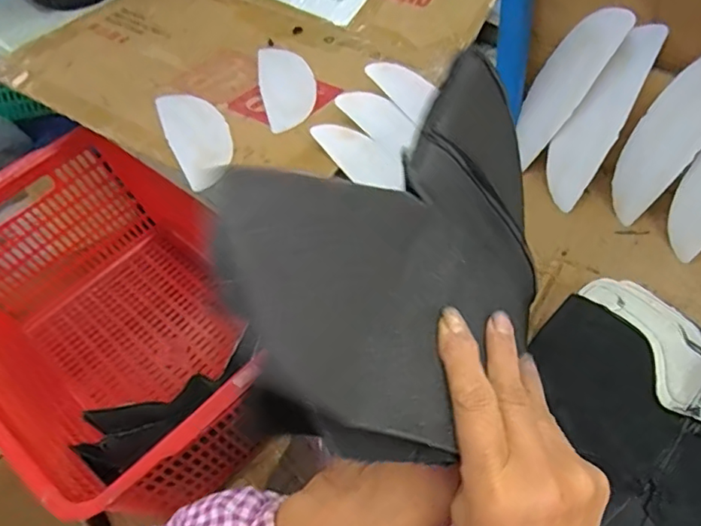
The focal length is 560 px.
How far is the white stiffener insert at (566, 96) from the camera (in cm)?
59.8
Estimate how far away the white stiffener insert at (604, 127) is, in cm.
58.7
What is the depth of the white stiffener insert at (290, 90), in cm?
68.0
